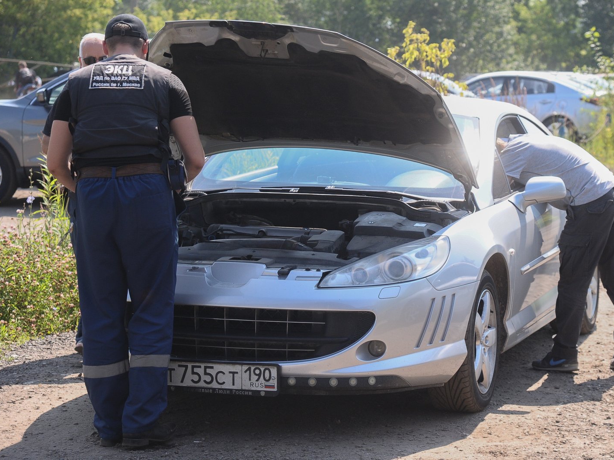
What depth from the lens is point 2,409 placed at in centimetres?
402

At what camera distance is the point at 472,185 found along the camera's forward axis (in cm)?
432

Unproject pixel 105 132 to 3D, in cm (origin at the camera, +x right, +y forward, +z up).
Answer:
(-85, 328, 41)

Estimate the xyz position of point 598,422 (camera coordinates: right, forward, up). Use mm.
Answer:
(1473, 3888, -974)

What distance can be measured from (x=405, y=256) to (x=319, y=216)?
51.4 inches

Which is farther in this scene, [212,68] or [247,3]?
[247,3]

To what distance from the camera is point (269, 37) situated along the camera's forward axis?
4.09 meters

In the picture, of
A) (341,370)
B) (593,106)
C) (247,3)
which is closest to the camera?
(341,370)

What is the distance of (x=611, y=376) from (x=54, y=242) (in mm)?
4165

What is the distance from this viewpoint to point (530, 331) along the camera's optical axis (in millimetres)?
4769

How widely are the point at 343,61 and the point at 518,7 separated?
43510mm

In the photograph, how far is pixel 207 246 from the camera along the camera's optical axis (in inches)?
164

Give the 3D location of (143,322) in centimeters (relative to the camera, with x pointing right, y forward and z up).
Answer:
(-71, 339, -40)

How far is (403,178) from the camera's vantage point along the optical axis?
15.5 ft

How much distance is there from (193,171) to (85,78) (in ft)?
2.07

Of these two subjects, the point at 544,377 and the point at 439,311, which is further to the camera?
the point at 544,377

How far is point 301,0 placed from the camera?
4004 centimetres

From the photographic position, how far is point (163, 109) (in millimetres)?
3373

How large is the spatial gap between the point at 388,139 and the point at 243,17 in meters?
30.5

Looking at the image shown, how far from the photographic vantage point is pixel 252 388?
3.46 metres

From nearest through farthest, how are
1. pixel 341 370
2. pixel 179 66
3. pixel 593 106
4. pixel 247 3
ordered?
pixel 341 370
pixel 179 66
pixel 593 106
pixel 247 3

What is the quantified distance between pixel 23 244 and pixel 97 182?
2828 mm

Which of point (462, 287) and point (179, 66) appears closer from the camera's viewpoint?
point (462, 287)
